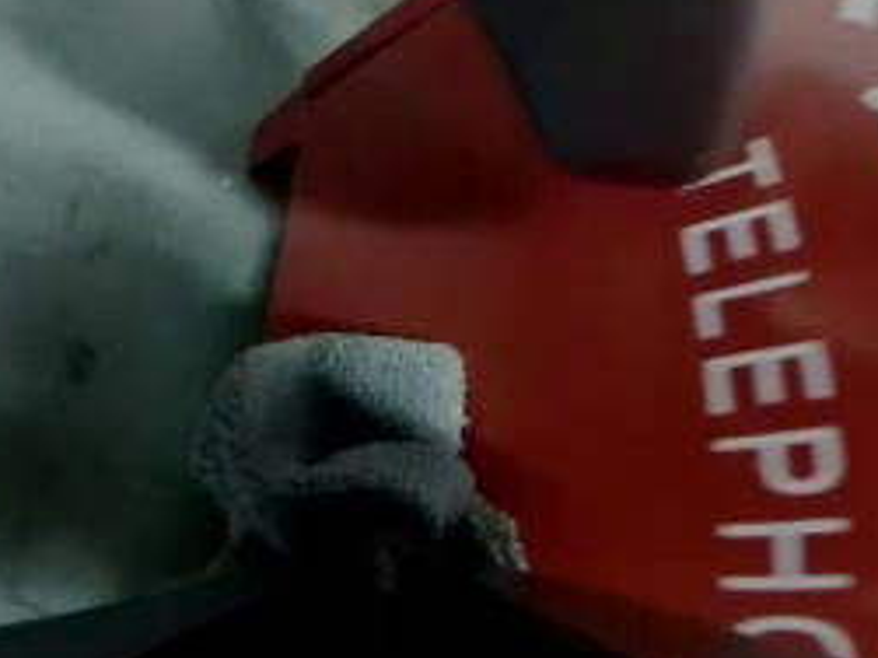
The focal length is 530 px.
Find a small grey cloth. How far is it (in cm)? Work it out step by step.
Position in the image: (383, 449)
Edge pixels: (202, 477), (459, 445)
Span in pixels = sqrt((459 - 202)**2 + (477 - 445)**2) = 259 px
Actual span ~ 6.0 cm
Distance from the camera = focal length * actual span / span in pixels = 530 * 6.0 / 259 = 12.3 cm
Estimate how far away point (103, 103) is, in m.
0.201
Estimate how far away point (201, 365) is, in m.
0.208
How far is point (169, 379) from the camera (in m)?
0.197
